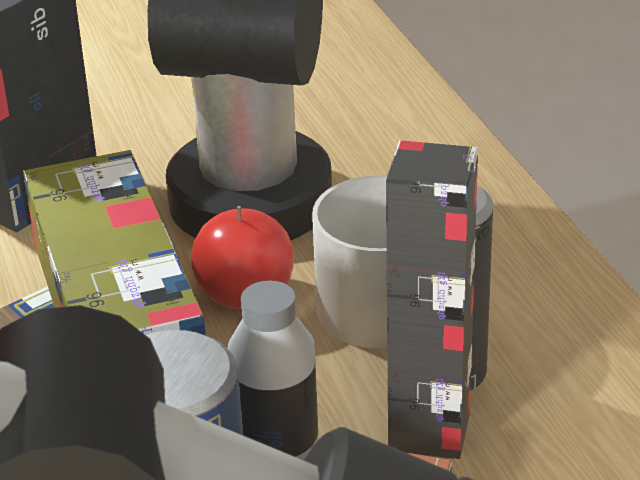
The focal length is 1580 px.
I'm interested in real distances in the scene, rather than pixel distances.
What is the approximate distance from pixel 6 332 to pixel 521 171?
76.1 cm

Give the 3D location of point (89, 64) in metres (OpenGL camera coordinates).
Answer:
(-0.196, 0.149, -1.339)

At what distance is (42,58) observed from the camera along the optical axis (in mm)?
1097

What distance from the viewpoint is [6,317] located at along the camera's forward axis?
1057 millimetres

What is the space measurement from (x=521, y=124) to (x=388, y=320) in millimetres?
1731

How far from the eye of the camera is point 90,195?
105.2 cm

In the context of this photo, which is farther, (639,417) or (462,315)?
(639,417)

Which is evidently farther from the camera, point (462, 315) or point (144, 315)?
point (144, 315)

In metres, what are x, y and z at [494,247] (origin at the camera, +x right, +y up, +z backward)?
(0.122, -0.005, -1.105)

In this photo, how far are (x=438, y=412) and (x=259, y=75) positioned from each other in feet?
0.89

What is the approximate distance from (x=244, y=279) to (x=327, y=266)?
2.24 inches

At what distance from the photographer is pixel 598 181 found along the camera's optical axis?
2429 mm

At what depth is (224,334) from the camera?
103.5 cm

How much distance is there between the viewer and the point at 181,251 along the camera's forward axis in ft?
3.65

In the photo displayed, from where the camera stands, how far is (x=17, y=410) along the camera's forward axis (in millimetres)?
434

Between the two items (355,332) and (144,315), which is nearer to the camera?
(144,315)

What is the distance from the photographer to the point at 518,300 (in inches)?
41.53
